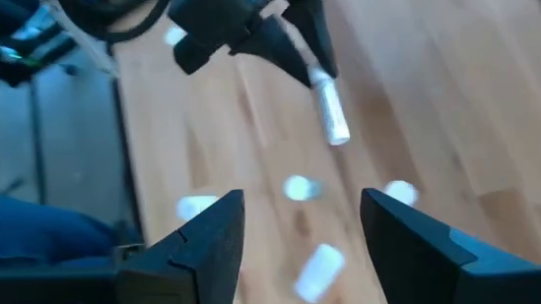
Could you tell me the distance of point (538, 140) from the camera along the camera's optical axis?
0.317m

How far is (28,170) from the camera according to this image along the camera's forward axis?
6.259 ft

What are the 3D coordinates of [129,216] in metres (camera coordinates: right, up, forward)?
(-0.222, -0.103, 0.509)

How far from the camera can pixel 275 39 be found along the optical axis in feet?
0.817

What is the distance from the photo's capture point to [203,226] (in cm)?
7.7

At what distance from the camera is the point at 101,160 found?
5.464 feet

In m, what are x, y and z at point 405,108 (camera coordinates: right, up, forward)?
(0.159, 0.051, 0.371)

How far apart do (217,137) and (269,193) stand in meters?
0.116

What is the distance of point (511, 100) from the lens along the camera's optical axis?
0.330 meters

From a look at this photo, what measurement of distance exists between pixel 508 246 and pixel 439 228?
32.6cm

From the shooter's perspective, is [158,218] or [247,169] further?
[158,218]

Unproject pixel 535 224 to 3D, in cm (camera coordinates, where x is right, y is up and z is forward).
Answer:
(26.5, -7.3, 31.1)

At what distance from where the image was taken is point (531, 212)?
0.313 m

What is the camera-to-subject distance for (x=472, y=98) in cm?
34.4

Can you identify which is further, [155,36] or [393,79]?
[155,36]

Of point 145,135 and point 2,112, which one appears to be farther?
point 2,112

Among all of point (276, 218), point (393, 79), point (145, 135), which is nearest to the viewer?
point (393, 79)

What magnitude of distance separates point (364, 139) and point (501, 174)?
0.479ft

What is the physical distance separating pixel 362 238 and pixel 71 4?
1.892ft

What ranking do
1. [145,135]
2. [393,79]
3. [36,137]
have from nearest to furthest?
1. [393,79]
2. [145,135]
3. [36,137]

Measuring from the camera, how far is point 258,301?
0.414 metres

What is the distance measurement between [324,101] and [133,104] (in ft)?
1.265

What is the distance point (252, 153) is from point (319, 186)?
0.104m
